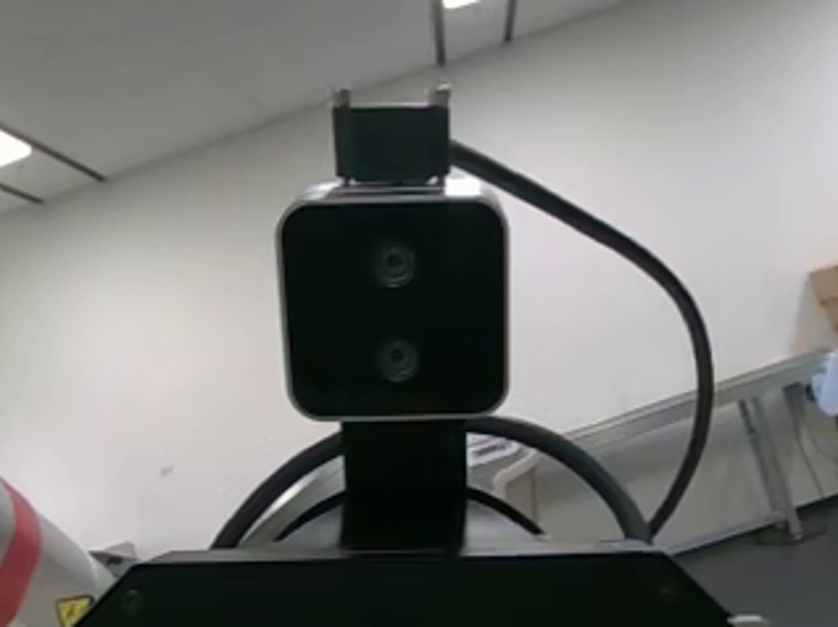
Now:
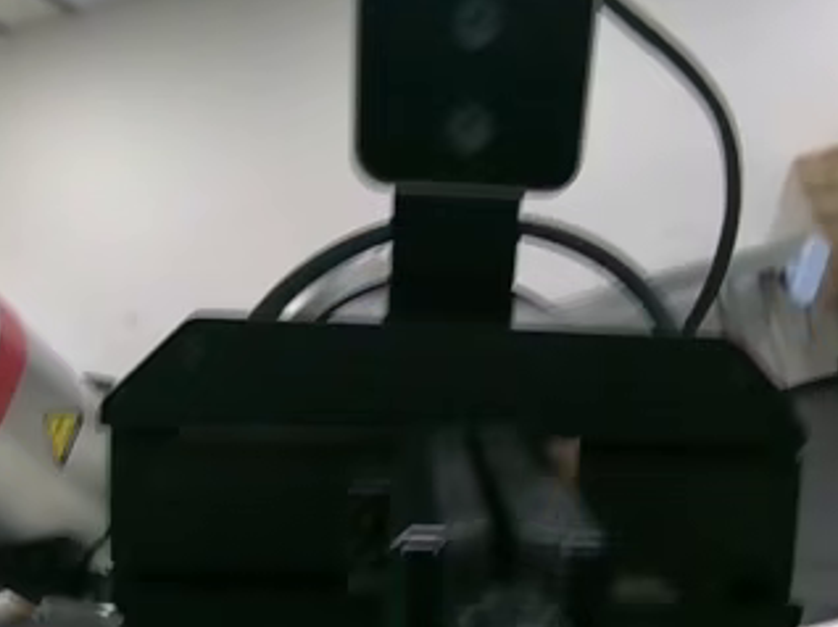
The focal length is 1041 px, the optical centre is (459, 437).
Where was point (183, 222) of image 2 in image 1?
[212, 373]
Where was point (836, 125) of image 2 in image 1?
out of view
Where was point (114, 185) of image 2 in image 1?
[145, 341]
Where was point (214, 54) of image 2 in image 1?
[238, 211]
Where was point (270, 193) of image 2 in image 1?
hidden
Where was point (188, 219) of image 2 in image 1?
[218, 370]
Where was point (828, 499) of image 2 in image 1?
out of view
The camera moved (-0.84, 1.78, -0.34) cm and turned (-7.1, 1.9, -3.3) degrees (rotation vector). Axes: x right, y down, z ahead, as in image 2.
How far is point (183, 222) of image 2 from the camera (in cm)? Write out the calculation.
Same point in image 1: (212, 373)
Lens distortion: small
Corrected for the turn = (212, 373) rotated by (7.1, -1.9, 3.3) degrees = (179, 225)
Parallax in x = 179 - 183 = -4 px, too small to triangulate
Depth by eye ≈ 479.2 cm
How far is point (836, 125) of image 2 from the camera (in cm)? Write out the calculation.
Same point in image 1: out of view, so can't triangulate
Depth by eye ≈ 463.8 cm
